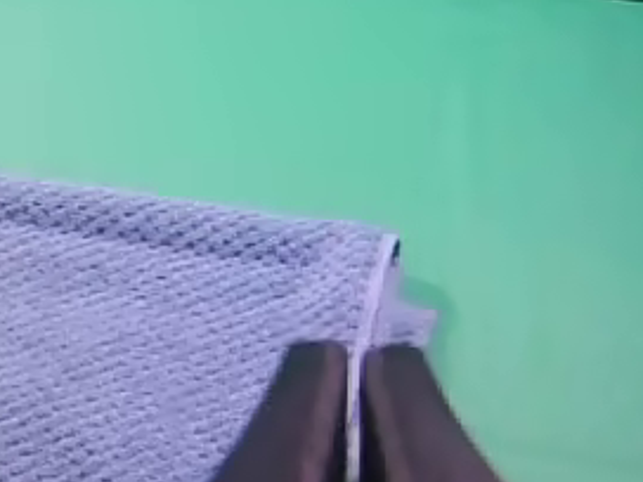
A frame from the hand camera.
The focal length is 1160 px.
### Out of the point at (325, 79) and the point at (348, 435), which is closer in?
The point at (348, 435), it seems.

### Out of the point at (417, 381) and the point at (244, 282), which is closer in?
The point at (417, 381), it seems.

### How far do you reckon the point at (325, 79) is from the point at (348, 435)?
It comes to 24.0 inches.

